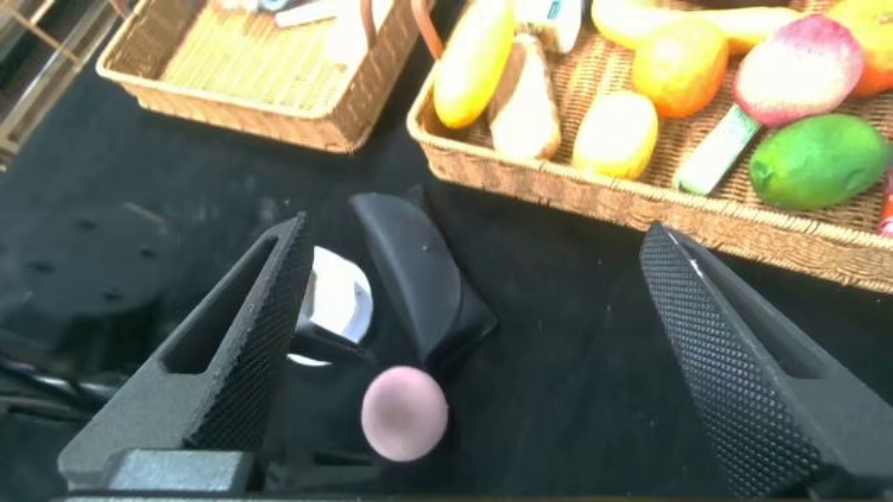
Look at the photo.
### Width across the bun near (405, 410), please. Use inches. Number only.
2.6

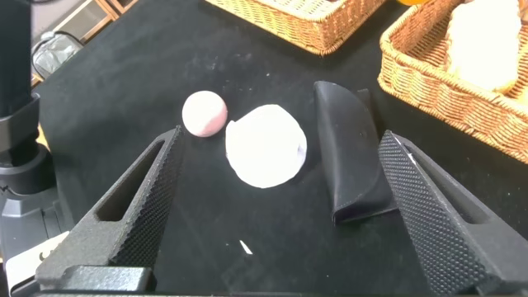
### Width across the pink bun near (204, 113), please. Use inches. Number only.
2.6

